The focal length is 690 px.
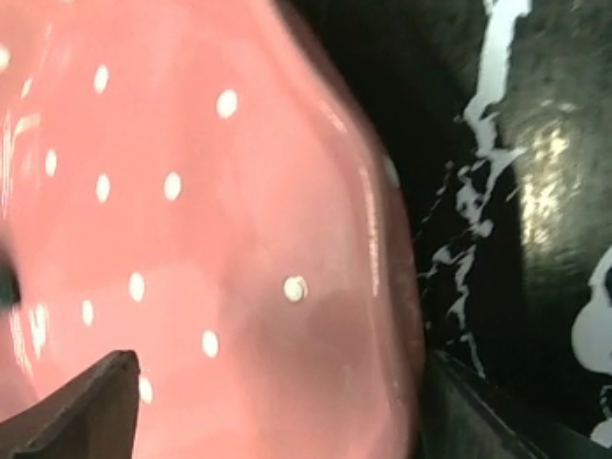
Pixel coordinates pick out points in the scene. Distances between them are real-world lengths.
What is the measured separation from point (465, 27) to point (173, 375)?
0.377 feet

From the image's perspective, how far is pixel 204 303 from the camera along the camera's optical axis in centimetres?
17.5

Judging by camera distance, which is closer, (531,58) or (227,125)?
(531,58)

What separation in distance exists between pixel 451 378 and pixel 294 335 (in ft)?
0.138

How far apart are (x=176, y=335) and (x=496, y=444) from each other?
0.358ft

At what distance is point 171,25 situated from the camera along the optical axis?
6.79 inches

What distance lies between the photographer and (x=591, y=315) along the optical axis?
0.129 meters

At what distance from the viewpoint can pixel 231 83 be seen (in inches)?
6.29

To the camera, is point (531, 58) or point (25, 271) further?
point (25, 271)

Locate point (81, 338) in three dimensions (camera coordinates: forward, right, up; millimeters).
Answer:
(218, -73, -35)

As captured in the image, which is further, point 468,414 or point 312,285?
point 312,285

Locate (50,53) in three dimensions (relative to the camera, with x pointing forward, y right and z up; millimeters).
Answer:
(213, -79, 54)

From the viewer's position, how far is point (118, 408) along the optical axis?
13.0 centimetres

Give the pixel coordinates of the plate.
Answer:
[189, 255]

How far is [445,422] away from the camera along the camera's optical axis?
123 mm

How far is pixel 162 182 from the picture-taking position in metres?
0.182

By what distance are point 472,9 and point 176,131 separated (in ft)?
0.253

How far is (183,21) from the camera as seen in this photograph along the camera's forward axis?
169 millimetres
